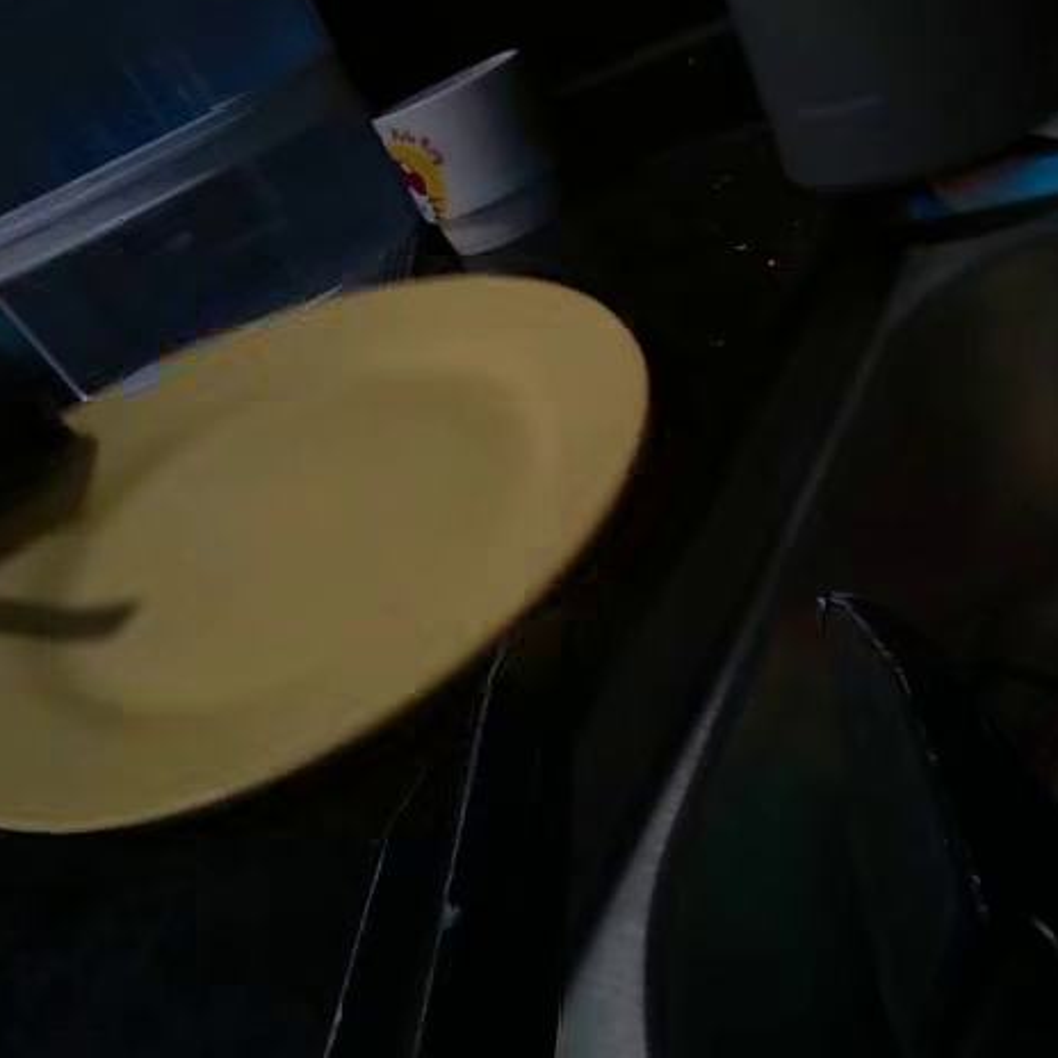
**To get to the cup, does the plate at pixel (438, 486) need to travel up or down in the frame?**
up

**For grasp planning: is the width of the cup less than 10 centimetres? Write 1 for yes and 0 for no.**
1

